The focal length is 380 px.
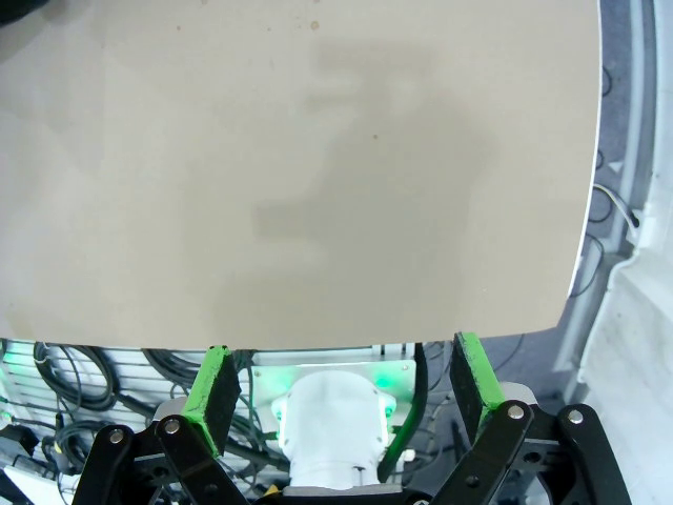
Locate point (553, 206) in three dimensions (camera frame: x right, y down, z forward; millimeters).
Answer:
(179, -46, 279)

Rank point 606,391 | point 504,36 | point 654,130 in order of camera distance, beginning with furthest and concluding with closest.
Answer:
point 606,391 → point 654,130 → point 504,36

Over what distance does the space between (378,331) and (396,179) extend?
0.445ft

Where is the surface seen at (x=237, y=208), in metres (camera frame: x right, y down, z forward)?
(-0.076, -0.041, 0.280)

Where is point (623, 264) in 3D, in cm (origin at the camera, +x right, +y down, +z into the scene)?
(113.1, 0.7, 121.4)

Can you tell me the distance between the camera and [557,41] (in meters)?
0.219

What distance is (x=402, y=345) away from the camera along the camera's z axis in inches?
20.50

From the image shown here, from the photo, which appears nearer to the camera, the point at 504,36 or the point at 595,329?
the point at 504,36

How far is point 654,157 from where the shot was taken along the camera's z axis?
42.52 inches

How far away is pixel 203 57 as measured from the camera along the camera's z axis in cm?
22.8

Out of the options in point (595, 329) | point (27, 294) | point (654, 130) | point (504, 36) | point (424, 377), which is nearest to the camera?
point (504, 36)

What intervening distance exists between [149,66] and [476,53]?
0.770ft

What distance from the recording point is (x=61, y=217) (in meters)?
0.278

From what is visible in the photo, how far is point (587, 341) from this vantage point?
55.78 inches

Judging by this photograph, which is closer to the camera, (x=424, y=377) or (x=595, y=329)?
(x=424, y=377)

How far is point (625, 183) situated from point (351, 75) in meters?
1.443

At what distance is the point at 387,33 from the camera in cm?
22.4

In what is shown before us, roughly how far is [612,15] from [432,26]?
1.334 metres

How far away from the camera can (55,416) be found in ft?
1.985

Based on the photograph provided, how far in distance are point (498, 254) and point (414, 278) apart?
7.4cm

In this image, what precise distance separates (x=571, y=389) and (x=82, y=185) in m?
2.030

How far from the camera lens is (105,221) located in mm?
281

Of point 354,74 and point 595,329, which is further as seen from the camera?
point 595,329
